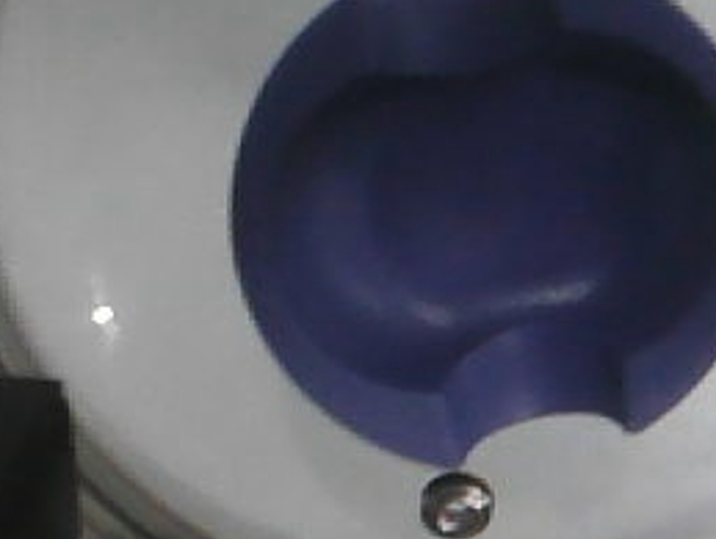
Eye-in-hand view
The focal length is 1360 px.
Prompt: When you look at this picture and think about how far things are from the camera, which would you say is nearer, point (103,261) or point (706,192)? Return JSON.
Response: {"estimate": "point (706,192)"}

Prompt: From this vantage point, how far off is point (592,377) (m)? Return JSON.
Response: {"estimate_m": 0.153}

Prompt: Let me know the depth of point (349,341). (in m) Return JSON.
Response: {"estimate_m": 0.153}

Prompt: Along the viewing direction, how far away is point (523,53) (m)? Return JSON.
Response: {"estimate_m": 0.145}

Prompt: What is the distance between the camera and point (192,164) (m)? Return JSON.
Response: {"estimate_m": 0.205}

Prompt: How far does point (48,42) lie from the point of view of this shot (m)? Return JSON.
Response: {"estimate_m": 0.202}

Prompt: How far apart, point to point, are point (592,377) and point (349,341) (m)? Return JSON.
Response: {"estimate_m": 0.028}

